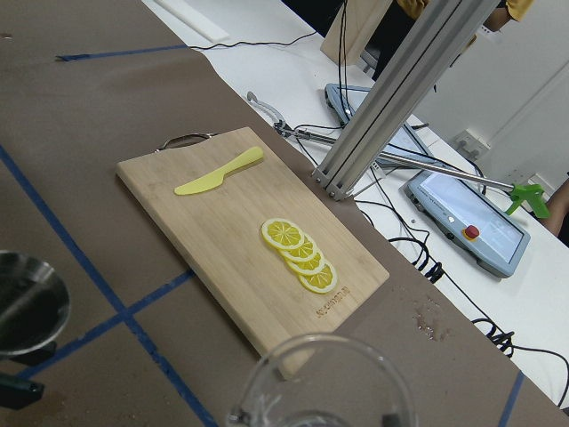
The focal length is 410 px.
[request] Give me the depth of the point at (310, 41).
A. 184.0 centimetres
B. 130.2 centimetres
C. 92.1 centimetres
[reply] B
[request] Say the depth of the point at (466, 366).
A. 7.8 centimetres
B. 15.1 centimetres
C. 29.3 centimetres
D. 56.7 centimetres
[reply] D
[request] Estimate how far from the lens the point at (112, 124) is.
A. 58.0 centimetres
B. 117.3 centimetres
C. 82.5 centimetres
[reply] A
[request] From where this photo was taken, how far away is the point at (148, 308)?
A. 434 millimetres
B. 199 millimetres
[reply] A
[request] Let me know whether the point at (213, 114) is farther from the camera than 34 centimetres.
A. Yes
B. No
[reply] A
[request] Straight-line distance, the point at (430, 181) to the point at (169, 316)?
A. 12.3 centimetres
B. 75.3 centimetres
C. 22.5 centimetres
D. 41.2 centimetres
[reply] B
